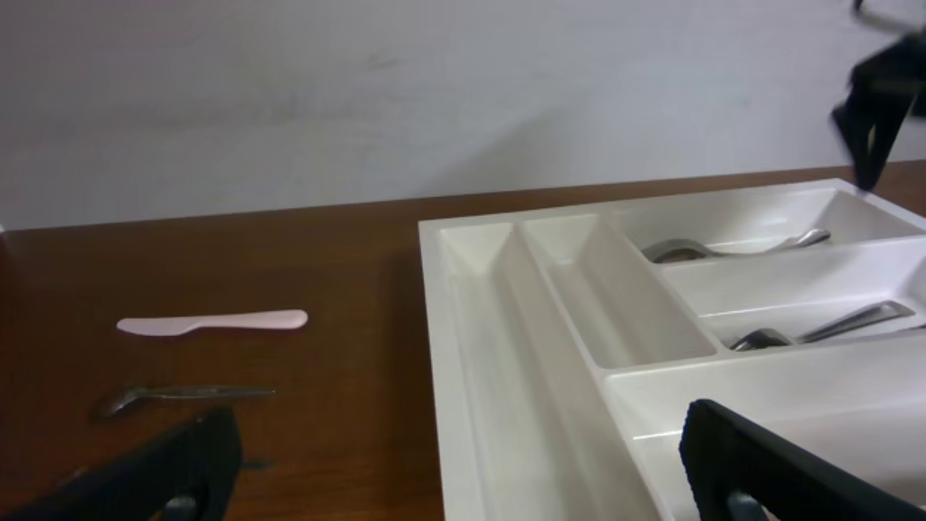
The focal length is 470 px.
The left-right offset of the spoon handle at x=889, y=310 with respect to the end effector is 340 millimeters right.
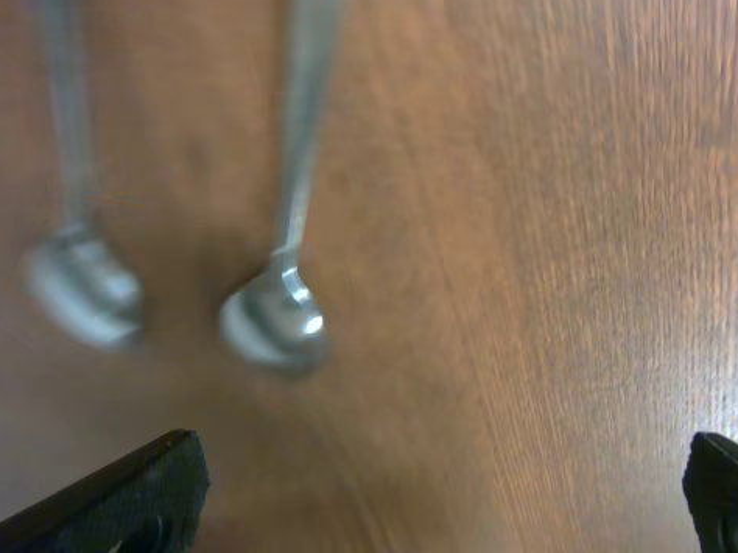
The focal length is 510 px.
The left-right offset of the spoon handle at x=304, y=106 with respect to the end effector is 46 millimeters left.
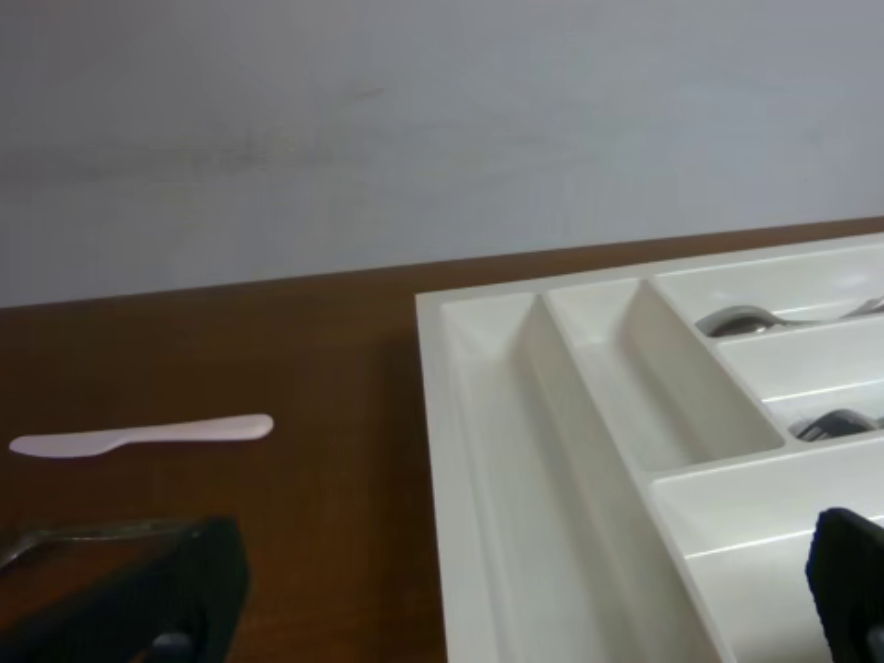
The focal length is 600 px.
The left-right offset of the spoon at x=748, y=315 with respect to the end effector is 169 millimeters right.
